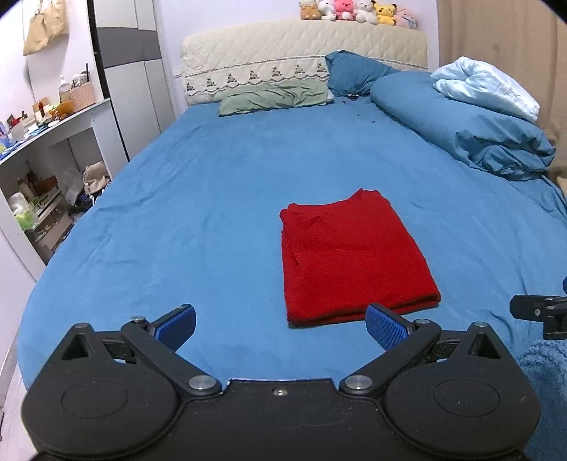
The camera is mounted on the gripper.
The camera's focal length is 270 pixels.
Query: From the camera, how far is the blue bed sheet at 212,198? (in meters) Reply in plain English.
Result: 0.669 m from the camera.
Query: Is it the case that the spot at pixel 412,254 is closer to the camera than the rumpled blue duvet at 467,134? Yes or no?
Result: Yes.
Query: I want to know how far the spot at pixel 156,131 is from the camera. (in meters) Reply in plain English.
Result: I'd estimate 1.551 m.
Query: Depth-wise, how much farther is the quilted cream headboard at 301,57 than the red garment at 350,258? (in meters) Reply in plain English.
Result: By about 1.038 m.
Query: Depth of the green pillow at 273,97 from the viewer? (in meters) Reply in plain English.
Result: Maybe 1.346 m.
